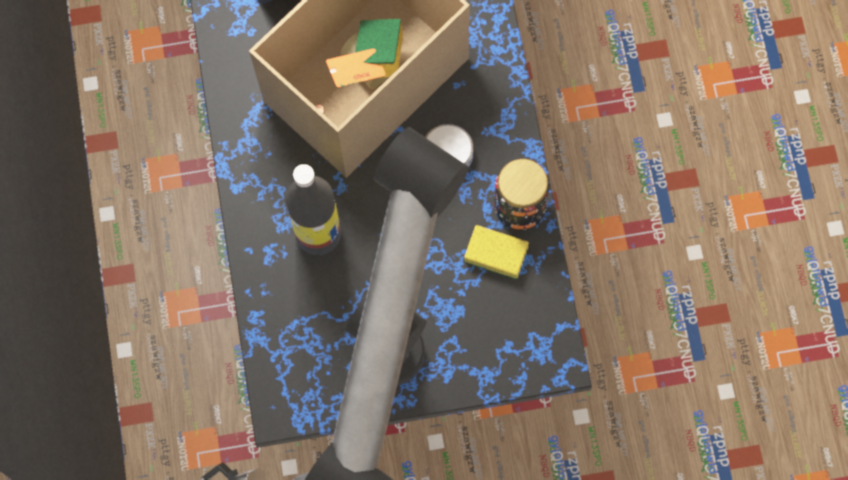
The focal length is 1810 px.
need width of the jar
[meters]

approximately 0.08 m

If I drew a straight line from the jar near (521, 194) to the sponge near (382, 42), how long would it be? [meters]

approximately 0.35 m

